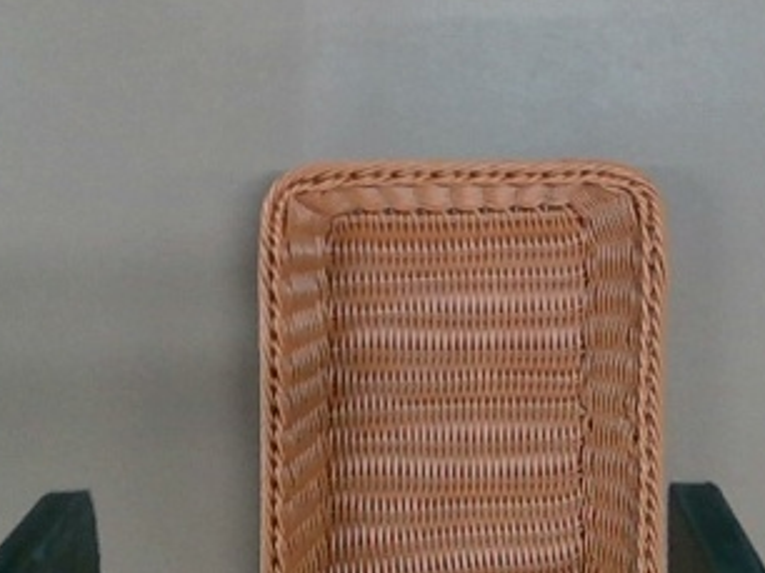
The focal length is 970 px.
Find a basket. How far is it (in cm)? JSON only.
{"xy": [461, 316], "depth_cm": 63.9}
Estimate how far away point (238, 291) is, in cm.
63.7
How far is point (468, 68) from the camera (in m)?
0.639
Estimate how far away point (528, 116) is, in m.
0.642
